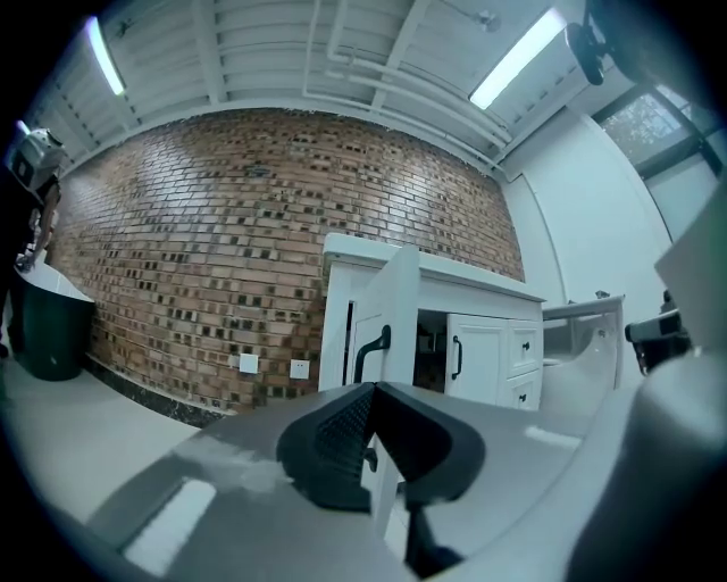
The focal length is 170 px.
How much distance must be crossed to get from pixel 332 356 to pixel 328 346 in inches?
0.96

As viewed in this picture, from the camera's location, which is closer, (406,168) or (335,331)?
(335,331)

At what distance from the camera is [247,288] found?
0.749 metres

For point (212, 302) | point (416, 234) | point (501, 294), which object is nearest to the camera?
point (501, 294)

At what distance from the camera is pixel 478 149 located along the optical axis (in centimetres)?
140.1

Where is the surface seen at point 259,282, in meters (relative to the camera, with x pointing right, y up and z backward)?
(-0.532, 0.054, -0.769)

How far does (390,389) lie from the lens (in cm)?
9.4

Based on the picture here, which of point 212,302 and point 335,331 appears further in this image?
point 212,302

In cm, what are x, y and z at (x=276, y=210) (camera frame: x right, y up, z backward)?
(-51.1, 46.9, -85.1)

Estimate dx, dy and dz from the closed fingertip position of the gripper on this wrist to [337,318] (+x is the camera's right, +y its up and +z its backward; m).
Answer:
(-0.074, -0.005, -0.277)

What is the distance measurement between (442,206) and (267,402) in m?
1.638

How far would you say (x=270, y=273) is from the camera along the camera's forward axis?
790 mm

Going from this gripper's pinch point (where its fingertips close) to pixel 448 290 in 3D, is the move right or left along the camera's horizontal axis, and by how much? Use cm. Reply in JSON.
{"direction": "right", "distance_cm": 23.8}

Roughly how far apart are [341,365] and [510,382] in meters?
0.647

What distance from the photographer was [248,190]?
0.826 m

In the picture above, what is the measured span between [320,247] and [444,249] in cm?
78.9

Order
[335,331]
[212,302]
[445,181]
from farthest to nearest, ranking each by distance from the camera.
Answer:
[445,181] > [212,302] > [335,331]

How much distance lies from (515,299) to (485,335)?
240mm

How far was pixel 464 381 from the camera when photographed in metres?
0.455

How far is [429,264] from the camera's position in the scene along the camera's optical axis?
44.0 cm

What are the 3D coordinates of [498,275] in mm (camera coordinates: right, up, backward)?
(449, 61, -502)

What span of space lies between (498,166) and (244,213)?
2.384m

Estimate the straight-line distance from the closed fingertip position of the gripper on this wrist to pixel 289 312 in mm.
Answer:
774

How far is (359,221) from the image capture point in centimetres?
95.5

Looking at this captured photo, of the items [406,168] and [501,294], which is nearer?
[501,294]

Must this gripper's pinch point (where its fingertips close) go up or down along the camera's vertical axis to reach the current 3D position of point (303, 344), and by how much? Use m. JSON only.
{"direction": "down", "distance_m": 0.193}

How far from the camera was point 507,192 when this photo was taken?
140.1cm
